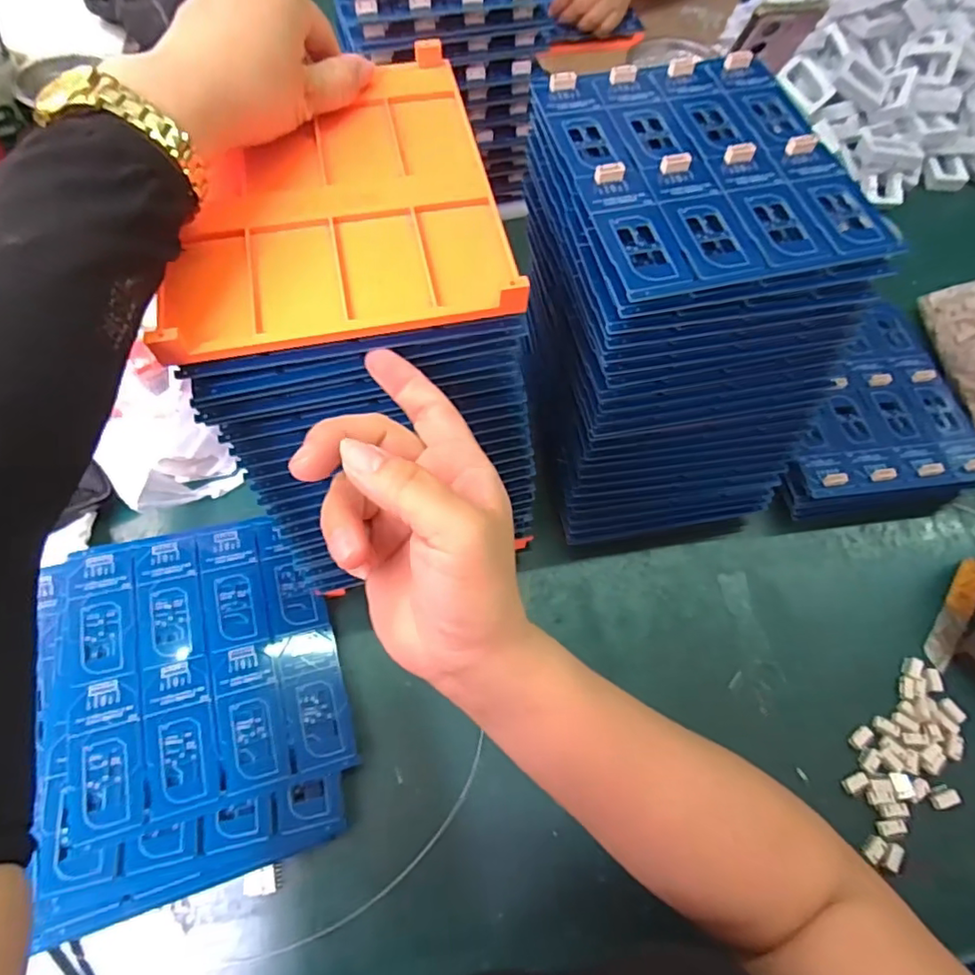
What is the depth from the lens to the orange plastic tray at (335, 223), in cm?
29.9
